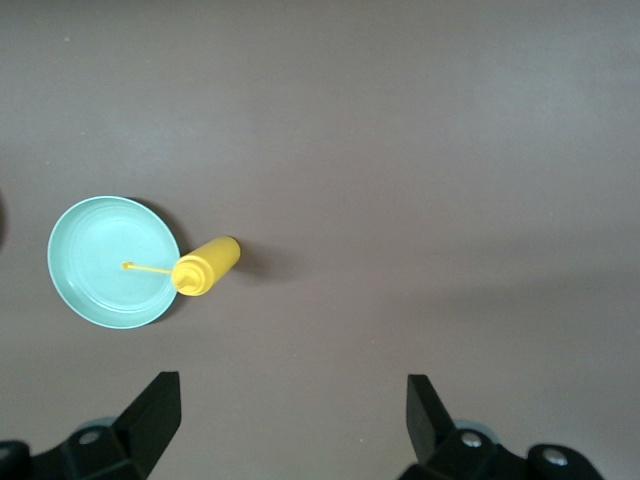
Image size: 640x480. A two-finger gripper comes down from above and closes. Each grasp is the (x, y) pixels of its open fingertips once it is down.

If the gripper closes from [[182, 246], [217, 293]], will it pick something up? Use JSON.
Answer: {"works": true}

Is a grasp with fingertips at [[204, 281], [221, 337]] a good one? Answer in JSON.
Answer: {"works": false, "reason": "finger_hits_object"}

